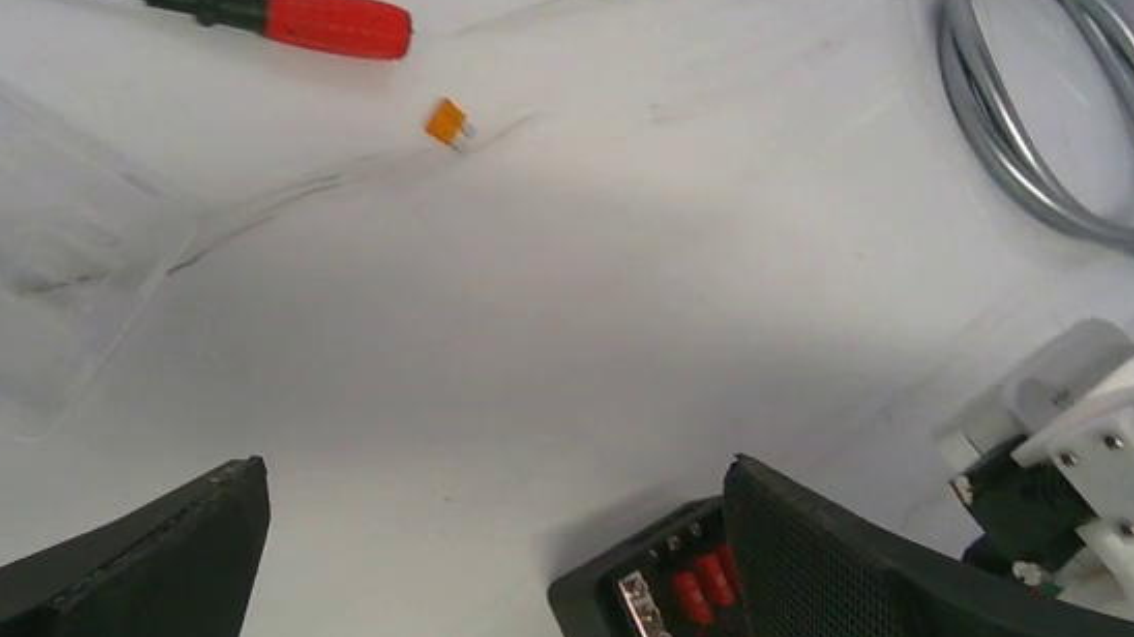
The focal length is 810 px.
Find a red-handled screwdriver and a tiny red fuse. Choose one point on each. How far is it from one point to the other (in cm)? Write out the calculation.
Red-handled screwdriver: at (303, 17), depth ≈ 30.3 cm
Tiny red fuse: at (708, 565), depth ≈ 29.9 cm
Gap across the image ≈ 25.5 cm
Depth gap = 30.3 − 29.9 = 0.4 cm
Total distance = √(gap across the image² + depth gap²) = √(25.5² + 0.4²) = 25.5 cm
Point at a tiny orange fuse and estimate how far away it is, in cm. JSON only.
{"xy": [450, 129], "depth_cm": 33.7}
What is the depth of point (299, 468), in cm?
27.4
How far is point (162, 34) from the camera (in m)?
0.295
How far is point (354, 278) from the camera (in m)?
0.302
